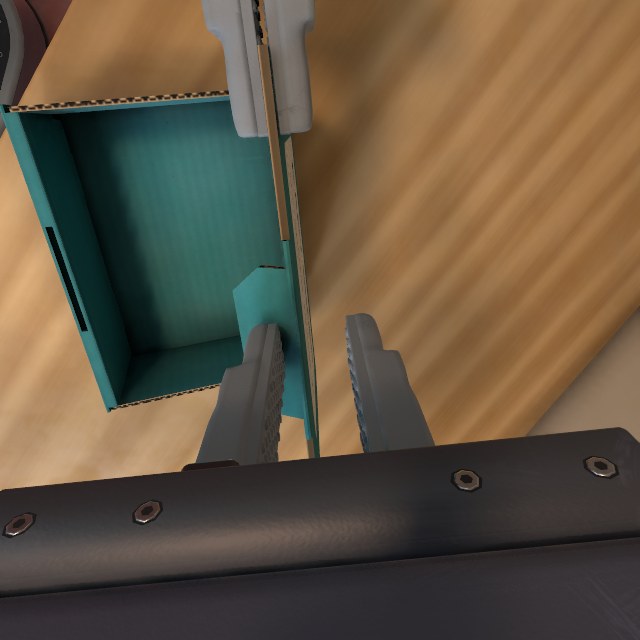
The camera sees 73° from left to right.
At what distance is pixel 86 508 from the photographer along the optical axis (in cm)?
7.1

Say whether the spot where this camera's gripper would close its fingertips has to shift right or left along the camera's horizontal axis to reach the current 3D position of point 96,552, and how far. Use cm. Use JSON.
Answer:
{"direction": "left", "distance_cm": 3.0}

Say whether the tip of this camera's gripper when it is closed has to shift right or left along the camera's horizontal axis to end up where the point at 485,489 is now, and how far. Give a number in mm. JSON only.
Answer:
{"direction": "right", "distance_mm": 27}

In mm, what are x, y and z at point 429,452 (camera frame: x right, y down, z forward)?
(19, 23, 74)

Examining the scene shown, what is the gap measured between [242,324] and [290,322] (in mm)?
22

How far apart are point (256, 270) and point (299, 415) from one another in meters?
0.062

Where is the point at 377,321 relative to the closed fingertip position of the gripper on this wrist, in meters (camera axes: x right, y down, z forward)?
(0.060, -0.007, 0.271)

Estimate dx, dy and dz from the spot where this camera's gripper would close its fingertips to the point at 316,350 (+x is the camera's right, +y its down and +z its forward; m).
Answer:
(-0.001, 0.022, 0.265)

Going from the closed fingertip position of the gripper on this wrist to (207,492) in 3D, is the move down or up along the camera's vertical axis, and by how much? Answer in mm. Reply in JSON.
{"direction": "down", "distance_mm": 20}

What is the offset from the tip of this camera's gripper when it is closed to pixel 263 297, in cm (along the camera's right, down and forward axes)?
(-1.8, -1.7, -0.5)

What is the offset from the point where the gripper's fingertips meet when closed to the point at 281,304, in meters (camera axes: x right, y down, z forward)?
(-0.012, -0.014, -0.007)

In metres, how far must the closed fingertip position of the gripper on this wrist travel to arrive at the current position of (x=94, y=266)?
0.221

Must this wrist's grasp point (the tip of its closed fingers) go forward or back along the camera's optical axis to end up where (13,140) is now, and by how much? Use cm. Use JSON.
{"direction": "forward", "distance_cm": 6.8}

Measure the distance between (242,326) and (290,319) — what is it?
0.023 meters

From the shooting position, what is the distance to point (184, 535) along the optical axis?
0.211ft

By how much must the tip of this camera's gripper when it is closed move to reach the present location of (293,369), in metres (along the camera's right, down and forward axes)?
(-0.008, 0.011, 0.003)

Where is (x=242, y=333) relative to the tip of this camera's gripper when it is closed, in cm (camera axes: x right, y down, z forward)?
(-2.8, -0.3, 0.7)

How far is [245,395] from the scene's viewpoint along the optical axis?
117 mm

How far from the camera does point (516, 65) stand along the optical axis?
373 millimetres

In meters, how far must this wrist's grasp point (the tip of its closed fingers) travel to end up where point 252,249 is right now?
0.223
